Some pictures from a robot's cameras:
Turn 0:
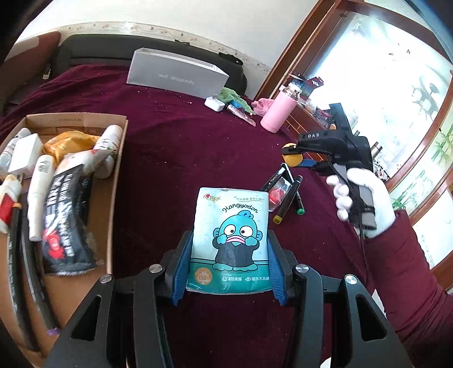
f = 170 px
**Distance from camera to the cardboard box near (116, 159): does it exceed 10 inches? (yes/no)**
No.

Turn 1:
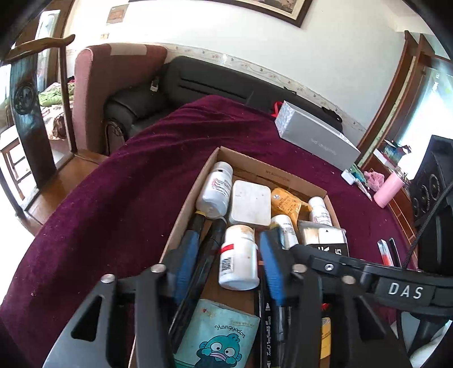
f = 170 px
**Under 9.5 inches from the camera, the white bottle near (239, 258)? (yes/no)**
Yes.

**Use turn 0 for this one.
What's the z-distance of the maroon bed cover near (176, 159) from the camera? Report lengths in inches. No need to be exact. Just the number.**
10

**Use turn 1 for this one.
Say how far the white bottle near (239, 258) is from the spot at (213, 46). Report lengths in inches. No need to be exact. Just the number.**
69

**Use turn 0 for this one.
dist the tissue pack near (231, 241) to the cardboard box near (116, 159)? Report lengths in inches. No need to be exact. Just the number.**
6

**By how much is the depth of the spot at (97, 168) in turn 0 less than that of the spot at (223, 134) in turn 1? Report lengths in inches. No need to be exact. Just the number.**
9

